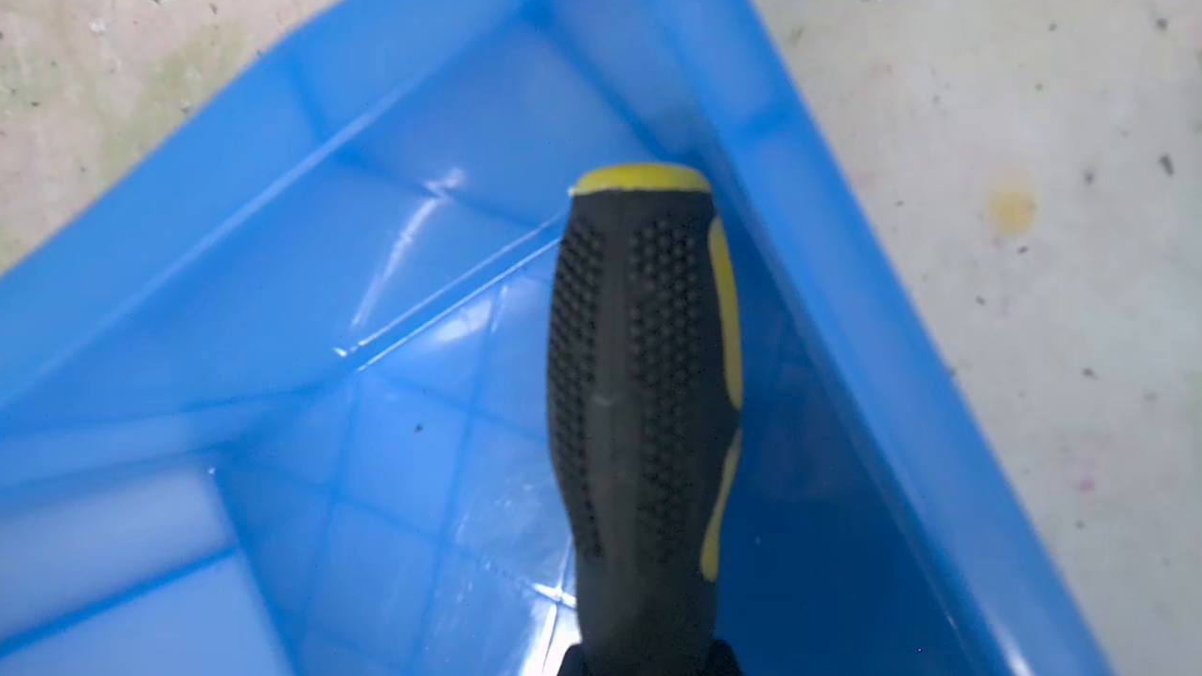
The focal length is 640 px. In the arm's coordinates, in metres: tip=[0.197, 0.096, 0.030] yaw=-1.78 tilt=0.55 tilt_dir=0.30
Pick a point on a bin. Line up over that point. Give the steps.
Bin: pixel (12, 345)
Going straight down, the gripper lands at: (664, 609)
Error right in the picture ≈ -0.054 m
Error up in the picture ≈ 0.047 m
Picture right, in the arm's axes = (cos(yaw), sin(yaw)) = (cos(-1.78), sin(-1.78)) = (-0.208, -0.978)
Picture up, in the arm's axes = (-sin(yaw), cos(yaw)) = (0.978, -0.208)
Move = error right × picture right + error up × picture up = -0.054 × (-0.208, -0.978) + 0.047 × (0.978, -0.208) = (0.057, 0.043) m
Target = tip + move = (0.197, 0.096) + (0.057, 0.043) = (0.254, 0.139) m
Distance to move = √(0.057² + 0.043²) = 0.071 m
Lined up before moving (within 0.02 m)? 0.071 ≥ 0.02, so no
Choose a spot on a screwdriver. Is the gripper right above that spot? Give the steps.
Screwdriver: pixel (641, 403)
Going straight down, the gripper lands at: (664, 609)
Error right in the picture ≈ 0.010 m, ignoring height (the point only appears left of the landing spot because of the viewpoint)
Error up in the picture ≈ 0.041 m
Picture right, in the arm's axes = (cos(yaw), sin(yaw)) = (cos(-1.78), sin(-1.78)) = (-0.208, -0.978)
Picture up, in the arm's axes = (-sin(yaw), cos(yaw)) = (0.978, -0.208)
Move = error right × picture right + error up × picture up = 0.010 × (-0.208, -0.978) + 0.041 × (0.978, -0.208) = (0.038, -0.018) m
Target = tip + move = (0.197, 0.096) + (0.038, -0.018) = (0.235, 0.078) m
Distance to move = √(0.038² + (-0.018)²) = 0.042 m
Lined up (within 0.02 m)? 0.042 ≥ 0.02, so no
